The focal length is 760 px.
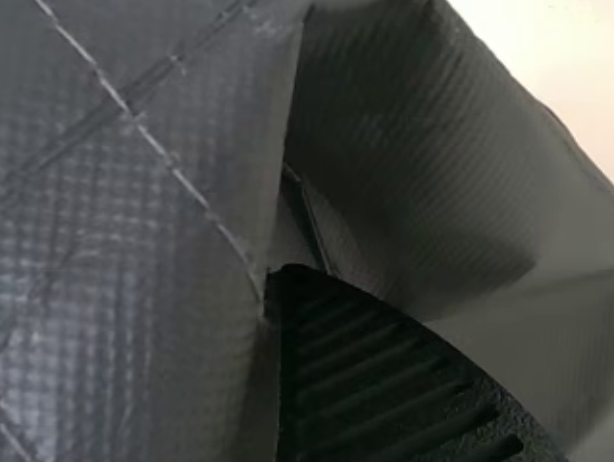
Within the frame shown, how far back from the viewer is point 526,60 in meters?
0.481

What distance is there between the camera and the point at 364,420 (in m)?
0.084

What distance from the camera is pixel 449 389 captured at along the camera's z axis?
0.089m

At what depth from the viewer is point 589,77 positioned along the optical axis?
1.484 ft

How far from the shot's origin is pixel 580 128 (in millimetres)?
441
